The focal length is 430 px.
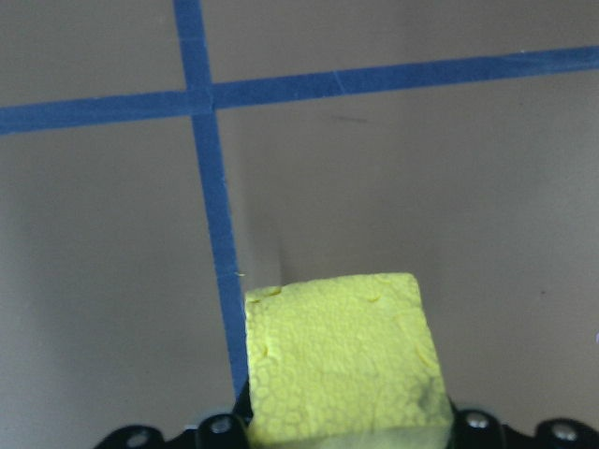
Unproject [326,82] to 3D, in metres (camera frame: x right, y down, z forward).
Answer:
(0.009, -0.056, 0.175)

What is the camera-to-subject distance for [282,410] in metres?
0.125

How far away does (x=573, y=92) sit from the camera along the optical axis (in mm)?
189

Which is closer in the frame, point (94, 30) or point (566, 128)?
point (94, 30)

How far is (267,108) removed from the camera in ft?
0.575

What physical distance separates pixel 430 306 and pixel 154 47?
16.5cm

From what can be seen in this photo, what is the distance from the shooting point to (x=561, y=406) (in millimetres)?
237

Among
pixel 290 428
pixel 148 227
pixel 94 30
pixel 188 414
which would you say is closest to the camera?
pixel 290 428

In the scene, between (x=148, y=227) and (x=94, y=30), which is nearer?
(x=94, y=30)

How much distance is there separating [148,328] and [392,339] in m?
0.113

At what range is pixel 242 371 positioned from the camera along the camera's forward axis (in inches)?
8.13

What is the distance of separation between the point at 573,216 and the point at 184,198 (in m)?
0.180

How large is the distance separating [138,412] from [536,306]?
202 mm

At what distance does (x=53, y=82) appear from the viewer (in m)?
0.163

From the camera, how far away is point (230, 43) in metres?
0.167

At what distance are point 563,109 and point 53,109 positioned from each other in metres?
0.213

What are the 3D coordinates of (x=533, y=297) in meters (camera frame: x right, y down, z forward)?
(0.114, 0.038, 0.215)

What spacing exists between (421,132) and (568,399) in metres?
0.174

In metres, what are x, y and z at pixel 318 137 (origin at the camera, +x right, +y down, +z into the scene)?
(0.006, -0.035, 0.181)

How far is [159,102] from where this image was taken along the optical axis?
0.557 ft

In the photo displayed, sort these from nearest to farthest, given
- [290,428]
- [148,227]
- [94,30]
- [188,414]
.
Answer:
[290,428] → [94,30] → [148,227] → [188,414]

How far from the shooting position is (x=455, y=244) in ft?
0.662

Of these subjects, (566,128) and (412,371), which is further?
(566,128)
